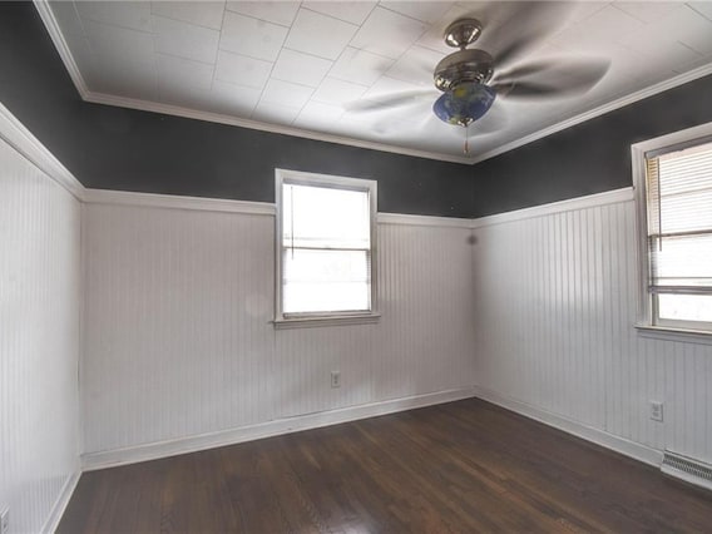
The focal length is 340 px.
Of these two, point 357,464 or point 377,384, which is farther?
point 377,384

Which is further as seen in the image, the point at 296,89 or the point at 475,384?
the point at 475,384

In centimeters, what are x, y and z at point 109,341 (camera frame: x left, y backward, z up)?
(179, -242, -54)

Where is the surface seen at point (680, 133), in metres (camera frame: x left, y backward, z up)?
(-2.21, -2.45, 0.91)

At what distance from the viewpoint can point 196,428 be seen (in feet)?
8.75

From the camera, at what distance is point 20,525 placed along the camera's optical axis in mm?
1367

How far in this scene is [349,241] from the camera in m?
3.39

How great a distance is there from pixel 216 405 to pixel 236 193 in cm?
176

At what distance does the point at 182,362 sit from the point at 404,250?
7.66 ft

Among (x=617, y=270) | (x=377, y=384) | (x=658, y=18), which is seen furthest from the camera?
(x=377, y=384)

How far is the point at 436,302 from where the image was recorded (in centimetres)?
384

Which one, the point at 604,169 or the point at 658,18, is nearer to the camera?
the point at 658,18

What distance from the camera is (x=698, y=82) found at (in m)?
2.38

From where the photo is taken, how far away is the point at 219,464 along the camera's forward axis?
8.11 ft

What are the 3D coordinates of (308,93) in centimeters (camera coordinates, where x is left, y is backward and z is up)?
(35, -254, 129)

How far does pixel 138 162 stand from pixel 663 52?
3598mm

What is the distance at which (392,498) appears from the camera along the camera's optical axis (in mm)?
2124

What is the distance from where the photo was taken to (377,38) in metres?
1.96

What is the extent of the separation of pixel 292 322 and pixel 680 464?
2.93 metres

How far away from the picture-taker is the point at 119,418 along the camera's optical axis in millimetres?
2430

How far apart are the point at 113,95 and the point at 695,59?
12.9ft

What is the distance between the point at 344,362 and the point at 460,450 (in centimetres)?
121

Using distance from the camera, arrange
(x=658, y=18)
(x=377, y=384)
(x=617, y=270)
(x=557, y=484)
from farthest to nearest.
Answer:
(x=377, y=384), (x=617, y=270), (x=557, y=484), (x=658, y=18)
